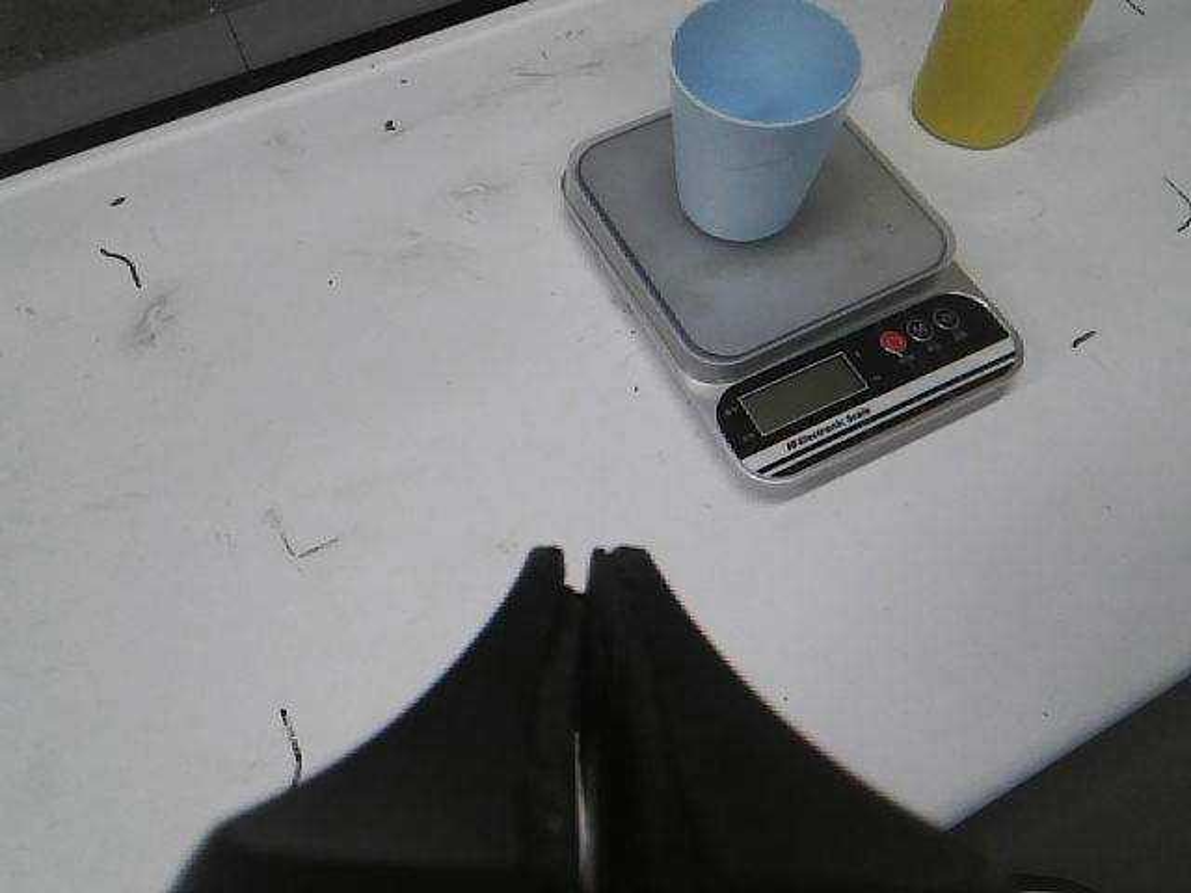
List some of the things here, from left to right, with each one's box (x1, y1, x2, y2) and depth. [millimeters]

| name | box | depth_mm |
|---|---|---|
| silver electronic scale | [564, 113, 1024, 493] | 409 |
| light blue cup | [670, 0, 862, 242] | 392 |
| yellow cup | [912, 0, 1092, 149] | 456 |

